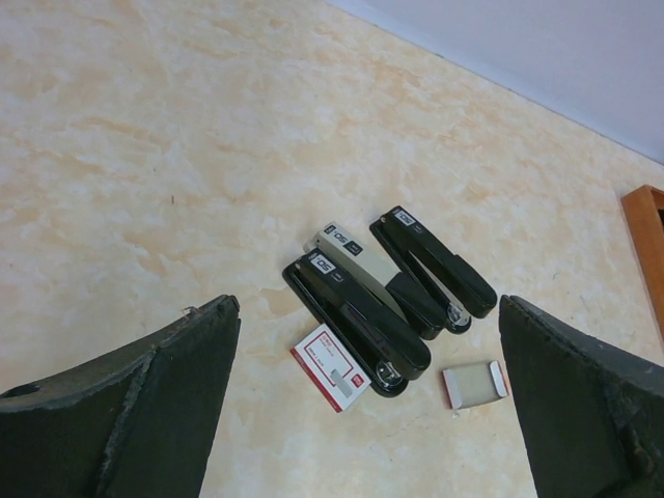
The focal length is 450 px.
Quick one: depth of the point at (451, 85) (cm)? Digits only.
66.8
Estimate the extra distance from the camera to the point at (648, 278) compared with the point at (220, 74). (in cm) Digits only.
13.6
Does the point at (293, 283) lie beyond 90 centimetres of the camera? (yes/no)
No.
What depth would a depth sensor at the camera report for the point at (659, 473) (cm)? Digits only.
6.3
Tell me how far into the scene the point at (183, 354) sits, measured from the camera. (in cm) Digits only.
10.7
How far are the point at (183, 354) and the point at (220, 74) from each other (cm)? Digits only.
46.0
